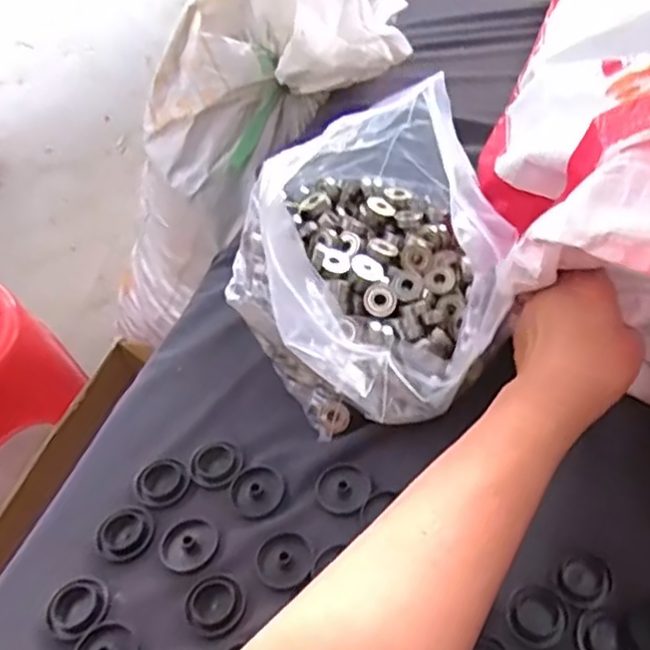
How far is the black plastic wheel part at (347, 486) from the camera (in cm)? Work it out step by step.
Edge pixels: (315, 488), (372, 488)
True size ≈ 3.6 cm
Apparent size = 372 − 315 = 57 px
Focal length ≈ 690 px
Distance = focal length × true size ÷ apparent size = 690 × 3.6 ÷ 57 = 43.6 cm
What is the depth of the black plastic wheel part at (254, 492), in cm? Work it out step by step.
Edge pixels: (230, 491), (284, 491)
True size ≈ 3.4 cm
Apparent size = 284 − 230 = 54 px
Distance = focal length × true size ÷ apparent size = 690 × 3.4 ÷ 54 = 43.4 cm
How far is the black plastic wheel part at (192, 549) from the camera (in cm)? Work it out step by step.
Edge pixels: (159, 546), (218, 546)
True size ≈ 3.5 cm
Apparent size = 218 − 159 = 59 px
Distance = focal length × true size ÷ apparent size = 690 × 3.5 ÷ 59 = 40.9 cm
